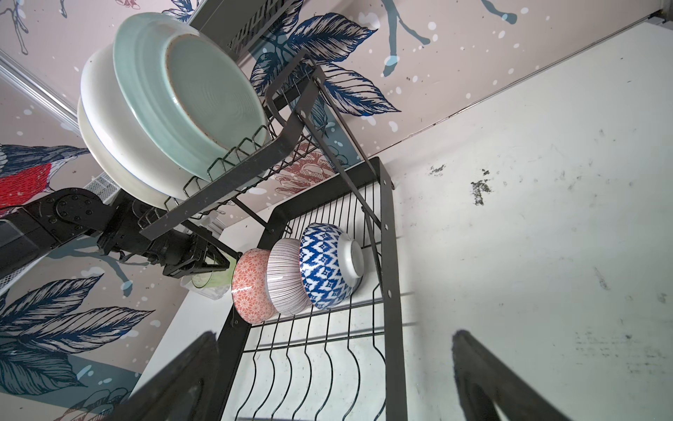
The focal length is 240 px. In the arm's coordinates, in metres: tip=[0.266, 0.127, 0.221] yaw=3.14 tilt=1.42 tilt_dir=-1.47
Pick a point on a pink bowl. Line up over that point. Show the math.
Pink bowl: pixel (253, 304)
Spot straight below the gripper: below the image
Gap right in the image ≈ -0.228 m
Gap up in the image ≈ 0.157 m
Image right, in the arm's axes = (cos(yaw), sin(yaw)) = (cos(3.14), sin(3.14)) = (-1.000, 0.002)
Image up, in the arm's axes = (-sin(yaw), cos(yaw)) = (-0.002, -1.000)
Move = gap right × image right + gap up × image up = -0.228 × (-1.000, 0.002) + 0.157 × (-0.002, -1.000) = (0.228, -0.157) m
New position = tip + move = (0.266, 0.127) + (0.228, -0.157) = (0.494, -0.030) m
Distance to move = √(0.228² + (-0.157)²) = 0.277 m
Lined up already (within 0.02 m)? 0.277 ≥ 0.02, so no
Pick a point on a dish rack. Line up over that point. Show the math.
Dish rack: pixel (307, 366)
Spot straight below the gripper: below the image
Gap right in the image ≈ -0.174 m
Gap up in the image ≈ 0.089 m
Image right, in the arm's axes = (cos(yaw), sin(yaw)) = (cos(3.14), sin(3.14)) = (-1.000, 0.002)
Image up, in the arm's axes = (-sin(yaw), cos(yaw)) = (-0.002, -1.000)
Move = gap right × image right + gap up × image up = -0.174 × (-1.000, 0.002) + 0.089 × (-0.002, -1.000) = (0.174, -0.089) m
New position = tip + move = (0.266, 0.127) + (0.174, -0.089) = (0.440, 0.038) m
Distance to move = √(0.174² + (-0.089)²) = 0.195 m
Lined up already (within 0.02 m)? 0.195 ≥ 0.02, so no
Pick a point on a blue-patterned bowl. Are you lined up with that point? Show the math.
Blue-patterned bowl: pixel (330, 255)
Spot straight below the gripper: below the image
Gap right in the image ≈ -0.075 m
Gap up in the image ≈ 0.158 m
Image right, in the arm's axes = (cos(yaw), sin(yaw)) = (cos(3.14), sin(3.14)) = (-1.000, 0.002)
Image up, in the arm's axes = (-sin(yaw), cos(yaw)) = (-0.002, -1.000)
Move = gap right × image right + gap up × image up = -0.075 × (-1.000, 0.002) + 0.158 × (-0.002, -1.000) = (0.075, -0.158) m
New position = tip + move = (0.266, 0.127) + (0.075, -0.158) = (0.341, -0.031) m
Distance to move = √(0.075² + (-0.158)²) = 0.175 m
Lined up (within 0.02 m)? 0.175 ≥ 0.02, so no
